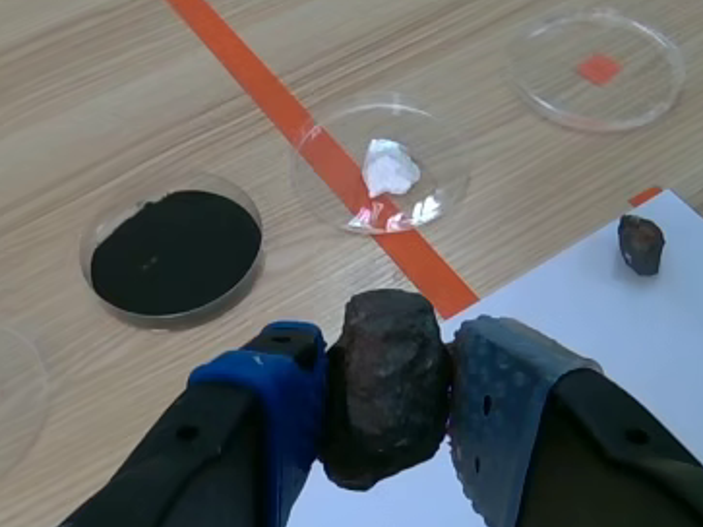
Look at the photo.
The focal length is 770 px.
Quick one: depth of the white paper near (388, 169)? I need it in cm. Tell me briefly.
About 37.7 centimetres from the camera.
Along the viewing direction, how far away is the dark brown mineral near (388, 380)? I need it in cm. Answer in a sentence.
I'd say 13.3 centimetres.
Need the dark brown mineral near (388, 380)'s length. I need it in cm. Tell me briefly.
3.5 centimetres, roughly.
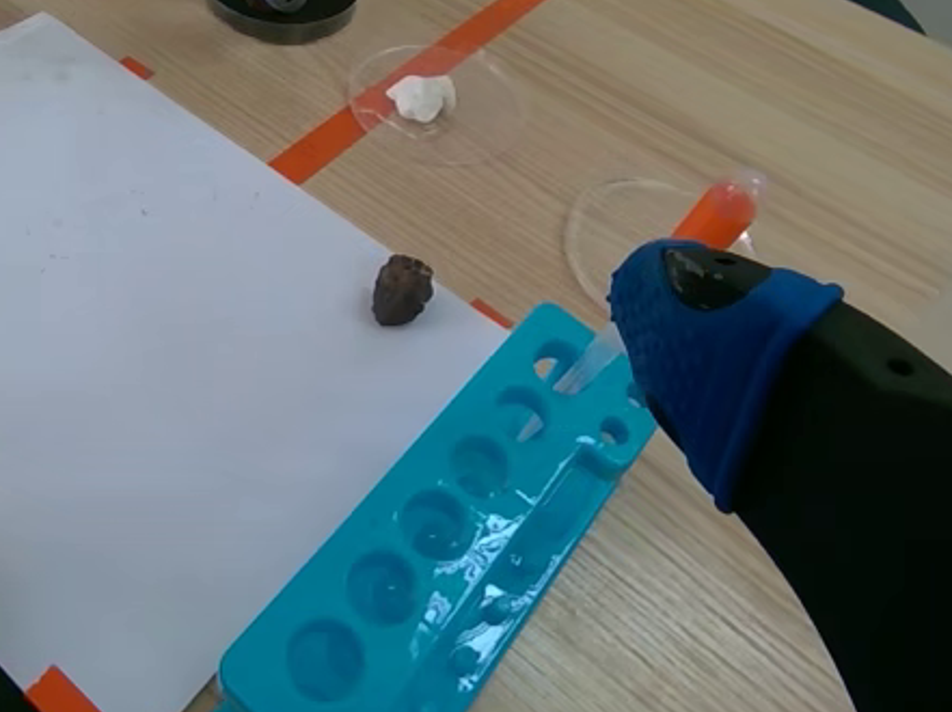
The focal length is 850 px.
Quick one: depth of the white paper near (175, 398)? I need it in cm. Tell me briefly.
About 31.5 centimetres from the camera.
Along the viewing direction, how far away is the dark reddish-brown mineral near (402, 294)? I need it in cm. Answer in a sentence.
I'd say 33.6 centimetres.
